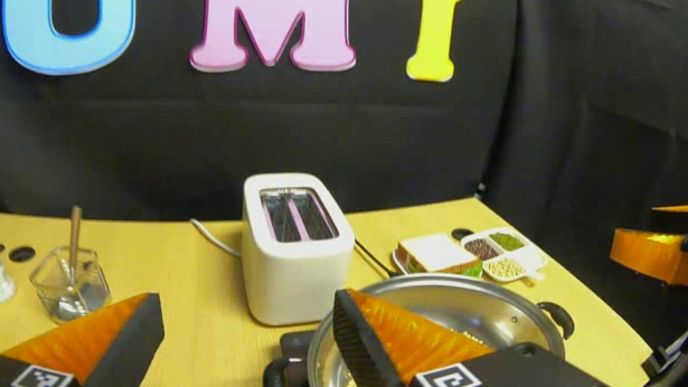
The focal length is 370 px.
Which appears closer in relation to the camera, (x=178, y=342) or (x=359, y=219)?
(x=178, y=342)

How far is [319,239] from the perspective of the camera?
469 mm

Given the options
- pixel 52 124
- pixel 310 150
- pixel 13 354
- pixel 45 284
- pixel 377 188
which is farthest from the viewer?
pixel 377 188

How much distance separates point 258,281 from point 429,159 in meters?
0.73

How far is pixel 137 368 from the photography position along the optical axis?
0.10 metres

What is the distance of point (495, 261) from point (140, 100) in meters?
0.77

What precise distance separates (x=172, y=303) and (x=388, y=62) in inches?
29.08

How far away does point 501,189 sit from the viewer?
112.9 centimetres

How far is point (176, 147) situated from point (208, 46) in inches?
10.12

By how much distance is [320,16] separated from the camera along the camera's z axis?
2.264 feet

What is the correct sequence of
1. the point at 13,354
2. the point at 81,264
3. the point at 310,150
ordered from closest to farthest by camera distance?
the point at 13,354, the point at 81,264, the point at 310,150

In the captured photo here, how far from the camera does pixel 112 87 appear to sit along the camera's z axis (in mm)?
583

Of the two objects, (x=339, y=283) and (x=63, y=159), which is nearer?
(x=339, y=283)

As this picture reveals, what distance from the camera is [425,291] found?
0.37m

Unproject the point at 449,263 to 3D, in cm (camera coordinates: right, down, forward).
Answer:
(17.0, 12.9, 55.2)

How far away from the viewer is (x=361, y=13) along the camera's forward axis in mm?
726

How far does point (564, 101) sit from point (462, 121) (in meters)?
0.41

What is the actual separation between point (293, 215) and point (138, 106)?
1.431 ft

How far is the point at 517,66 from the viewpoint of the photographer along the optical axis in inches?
39.02

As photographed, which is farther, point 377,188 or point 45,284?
point 377,188

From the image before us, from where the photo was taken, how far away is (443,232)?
28.85 inches

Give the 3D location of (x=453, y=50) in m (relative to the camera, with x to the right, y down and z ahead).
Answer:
(0.318, -0.414, 0.885)

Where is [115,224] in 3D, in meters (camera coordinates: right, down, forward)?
(-0.462, 0.090, 0.644)
